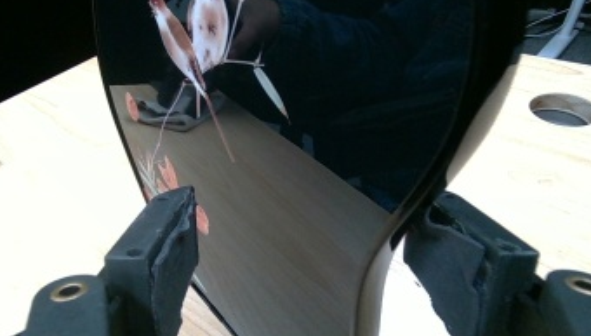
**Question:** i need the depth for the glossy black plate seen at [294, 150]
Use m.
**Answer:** approx. 0.084 metres

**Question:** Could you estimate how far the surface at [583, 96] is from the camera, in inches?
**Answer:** approx. 13.7 inches

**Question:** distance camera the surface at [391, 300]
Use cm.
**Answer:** approx. 22.1 centimetres

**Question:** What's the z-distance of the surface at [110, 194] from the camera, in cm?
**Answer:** approx. 31.3 centimetres

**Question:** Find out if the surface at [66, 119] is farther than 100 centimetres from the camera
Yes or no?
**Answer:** no

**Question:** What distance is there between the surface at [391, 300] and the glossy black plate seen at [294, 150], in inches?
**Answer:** approx. 6.7 inches

